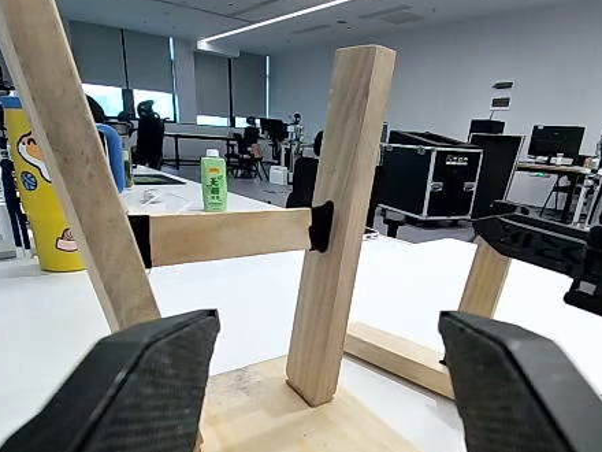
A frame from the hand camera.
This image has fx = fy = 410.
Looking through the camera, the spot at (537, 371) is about 60 millimetres away.
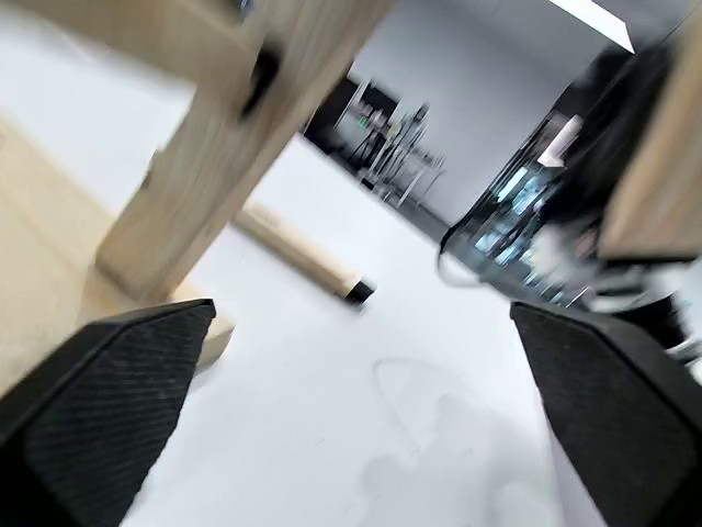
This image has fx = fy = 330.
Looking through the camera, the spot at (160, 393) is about 71 millimetres away.
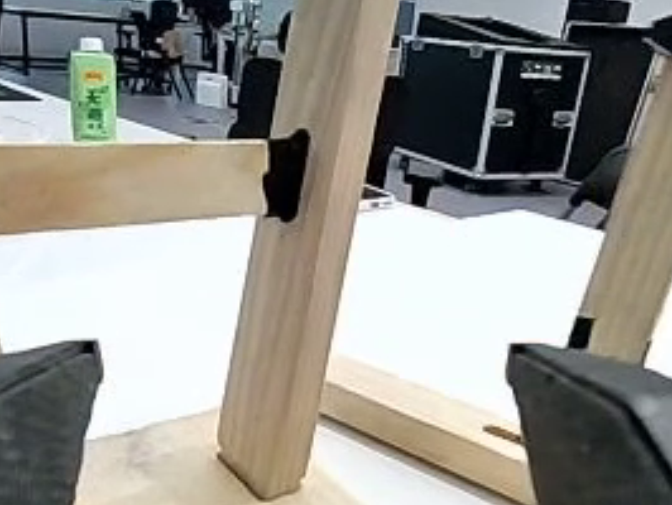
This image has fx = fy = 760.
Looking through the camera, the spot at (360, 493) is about 315 millimetres away.
